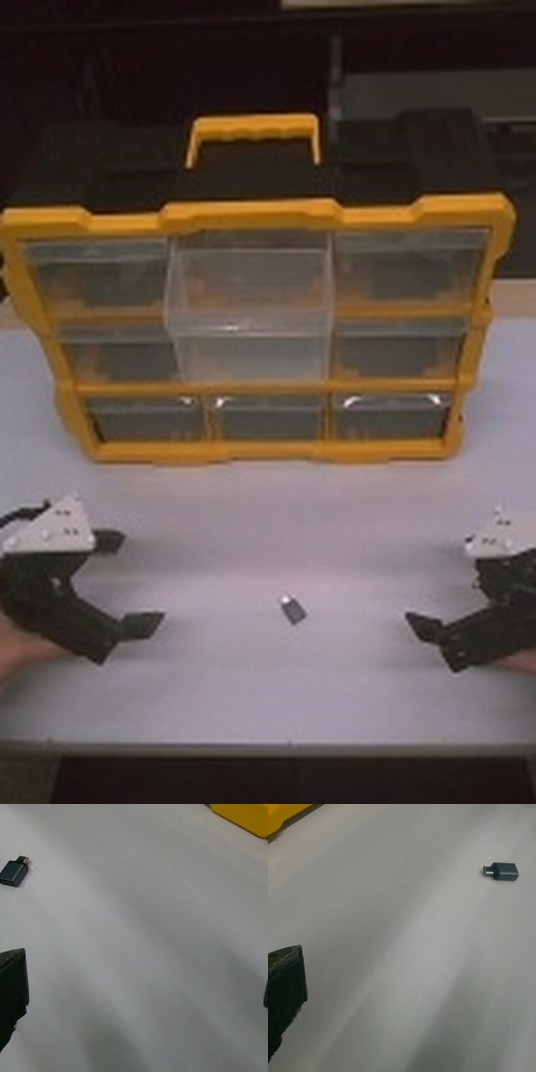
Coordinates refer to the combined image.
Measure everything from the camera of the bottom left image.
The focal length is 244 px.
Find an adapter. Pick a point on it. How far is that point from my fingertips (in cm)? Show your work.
Where the fingertips would meet: pixel (140, 952), depth ≈ 11.2 cm
Adapter: pixel (13, 873), depth ≈ 17.1 cm
Ahead = object depth − fingertip depth = 17.1 − 11.2 = 5.9 cm
Right of the fingertips ≈ -8.5 cm
Down from the fingertips ≈ -5.2 cm
Straight-line distance = √(ahead² + right² + down²) = √(5.9² + (-8.5)² + (-5.2)²) = 11.6 cm
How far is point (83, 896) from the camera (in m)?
0.168
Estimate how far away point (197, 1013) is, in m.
0.125
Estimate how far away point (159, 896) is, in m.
0.166
